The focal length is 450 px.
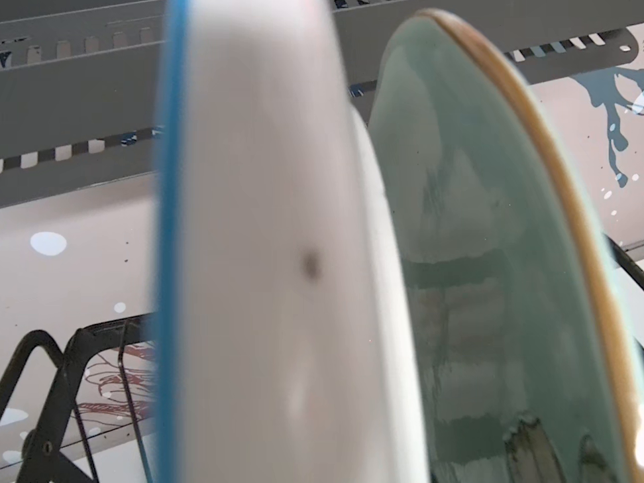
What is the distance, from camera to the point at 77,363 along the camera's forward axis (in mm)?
226

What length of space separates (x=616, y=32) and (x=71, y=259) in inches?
17.10

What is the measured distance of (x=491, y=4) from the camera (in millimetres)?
189

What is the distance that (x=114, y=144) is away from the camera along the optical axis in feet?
0.72

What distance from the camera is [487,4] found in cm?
18.8

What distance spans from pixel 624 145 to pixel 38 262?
1.997 feet

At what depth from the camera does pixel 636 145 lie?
0.49 m

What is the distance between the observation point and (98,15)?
270mm

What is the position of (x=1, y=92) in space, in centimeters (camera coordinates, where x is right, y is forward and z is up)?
(-10.9, 16.8, 4.8)

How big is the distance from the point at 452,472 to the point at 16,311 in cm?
44.1

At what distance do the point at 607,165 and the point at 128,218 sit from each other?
20.50 inches

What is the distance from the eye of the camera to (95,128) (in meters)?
0.19

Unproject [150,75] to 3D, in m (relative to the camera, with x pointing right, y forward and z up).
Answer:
(-0.063, 0.177, 0.058)

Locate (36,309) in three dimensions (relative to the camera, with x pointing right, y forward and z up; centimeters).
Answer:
(-24.5, 42.6, -5.5)

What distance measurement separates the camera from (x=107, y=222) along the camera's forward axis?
398 millimetres

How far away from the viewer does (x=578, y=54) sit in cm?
23.5
